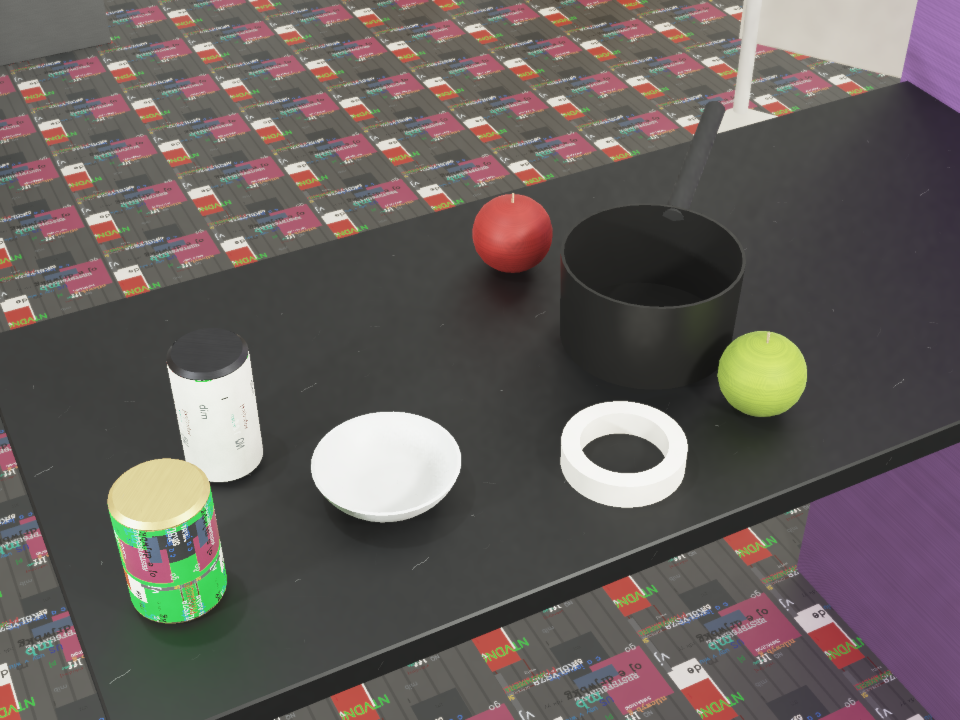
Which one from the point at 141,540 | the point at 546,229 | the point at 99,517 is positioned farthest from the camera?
the point at 546,229

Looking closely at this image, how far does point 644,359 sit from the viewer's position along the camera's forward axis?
1.22 m

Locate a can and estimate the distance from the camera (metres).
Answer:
(216, 403), 1.091 metres

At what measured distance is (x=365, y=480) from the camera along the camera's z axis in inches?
45.17

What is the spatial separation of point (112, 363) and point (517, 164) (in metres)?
2.15

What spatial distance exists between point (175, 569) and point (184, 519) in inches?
1.83

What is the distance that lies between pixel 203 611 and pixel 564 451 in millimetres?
325

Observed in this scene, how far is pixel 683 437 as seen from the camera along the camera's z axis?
1.16 m

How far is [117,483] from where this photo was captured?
995mm

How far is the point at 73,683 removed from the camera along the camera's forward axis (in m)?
2.12

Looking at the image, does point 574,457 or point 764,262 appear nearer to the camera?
point 574,457

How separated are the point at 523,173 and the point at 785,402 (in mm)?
2173

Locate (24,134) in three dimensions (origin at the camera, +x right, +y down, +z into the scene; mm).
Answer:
(-1160, -574, 3445)

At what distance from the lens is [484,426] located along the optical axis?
3.956 ft

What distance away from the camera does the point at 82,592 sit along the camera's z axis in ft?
3.47

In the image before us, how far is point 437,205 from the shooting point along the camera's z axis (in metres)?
3.18

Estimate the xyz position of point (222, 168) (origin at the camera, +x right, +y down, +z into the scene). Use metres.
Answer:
(-0.631, -0.469, 3.313)

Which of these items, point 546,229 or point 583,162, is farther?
point 583,162
